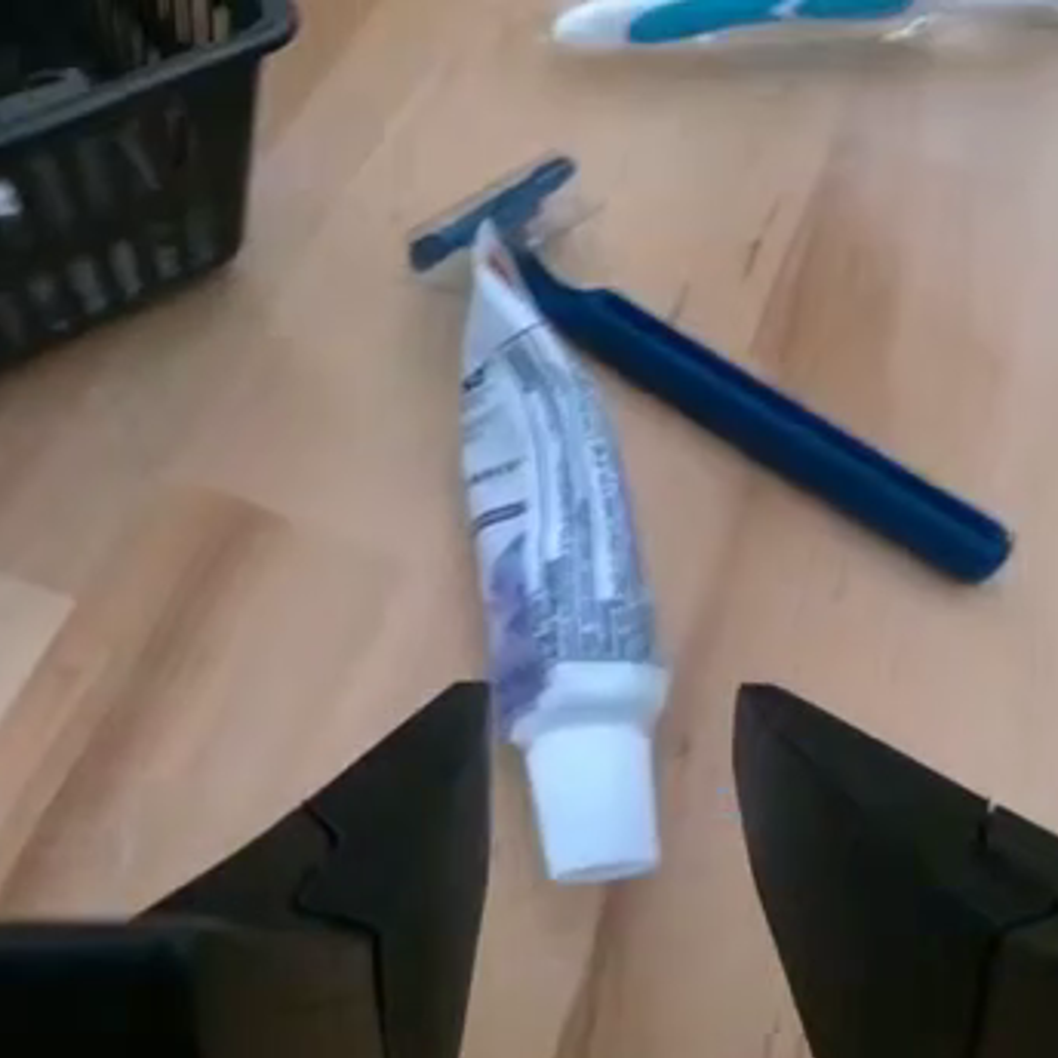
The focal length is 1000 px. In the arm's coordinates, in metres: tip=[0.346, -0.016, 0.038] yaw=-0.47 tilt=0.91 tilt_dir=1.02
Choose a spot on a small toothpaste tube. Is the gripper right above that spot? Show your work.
Small toothpaste tube: pixel (570, 616)
Where the gripper would land: (586, 805)
Error right in the image ≈ -0.002 m
Error up in the image ≈ 0.025 m
Image right, in the arm's axes = (cos(yaw), sin(yaw)) = (cos(-0.47), sin(-0.47)) = (0.892, -0.453)
Image up, in the arm's axes = (-sin(yaw), cos(yaw)) = (0.453, 0.892)
Move = error right × image right + error up × image up = -0.002 × (0.892, -0.453) + 0.025 × (0.453, 0.892) = (0.010, 0.023) m
Target = tip + move = (0.346, -0.016) + (0.010, 0.023) = (0.356, 0.007) m
Length of the move = √(0.010² + 0.023²) = 0.025 m
Lined up (within 0.02 m)? 0.025 ≥ 0.02, so no
